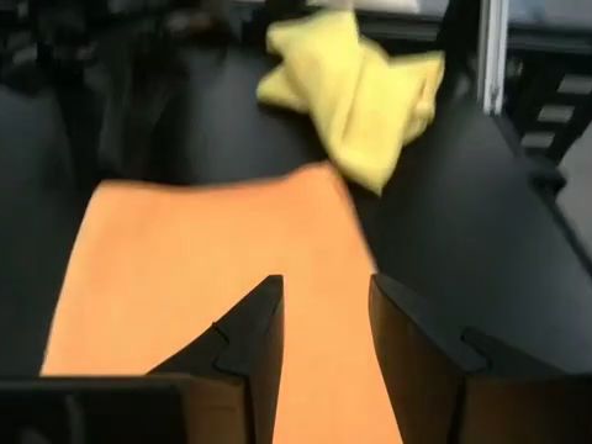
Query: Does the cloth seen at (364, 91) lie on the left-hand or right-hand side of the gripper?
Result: right
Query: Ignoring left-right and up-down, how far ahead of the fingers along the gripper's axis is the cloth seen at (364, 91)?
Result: about 246 millimeters
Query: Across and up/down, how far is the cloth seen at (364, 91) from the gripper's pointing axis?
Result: right 48 millimeters, up 47 millimeters
